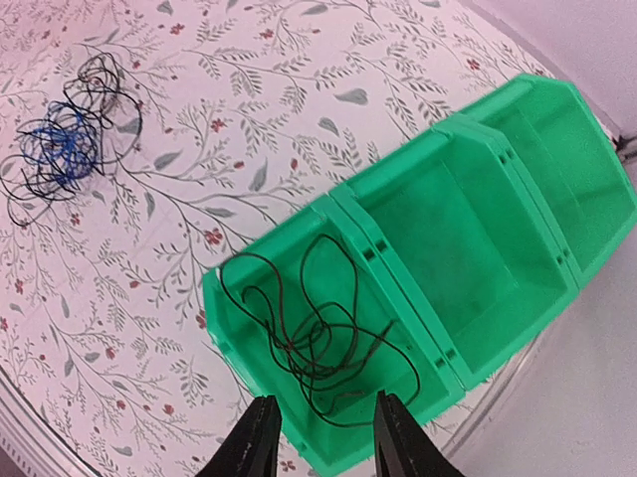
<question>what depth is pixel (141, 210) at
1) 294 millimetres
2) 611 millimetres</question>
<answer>1</answer>
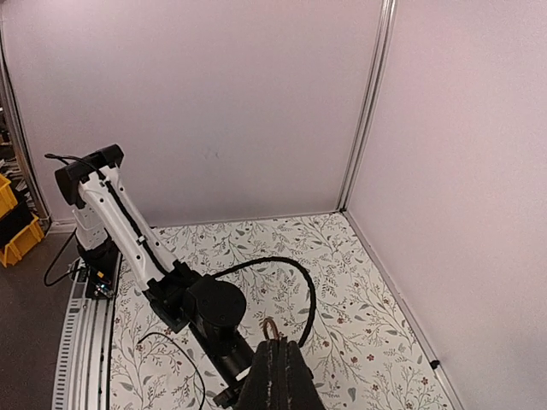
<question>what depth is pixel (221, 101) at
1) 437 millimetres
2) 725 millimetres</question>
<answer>2</answer>
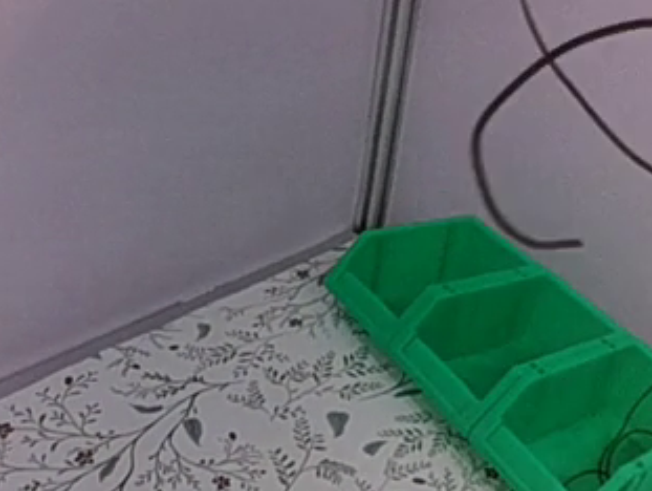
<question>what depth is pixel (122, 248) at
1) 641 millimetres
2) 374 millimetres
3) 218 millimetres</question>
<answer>1</answer>
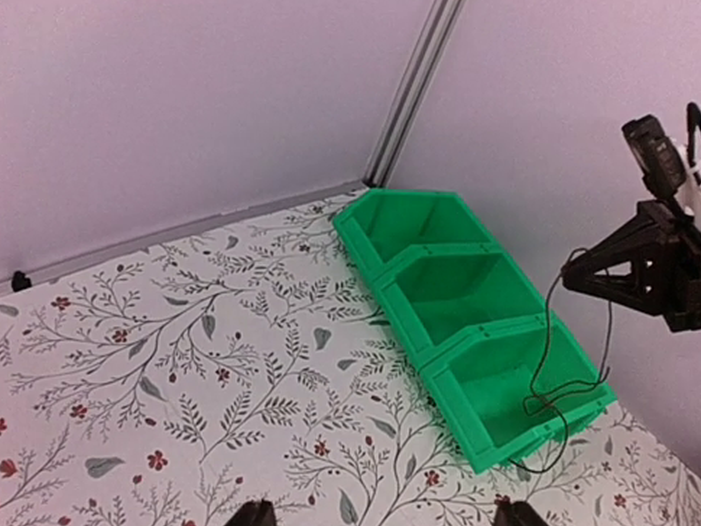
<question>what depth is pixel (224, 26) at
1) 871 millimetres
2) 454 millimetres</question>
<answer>2</answer>
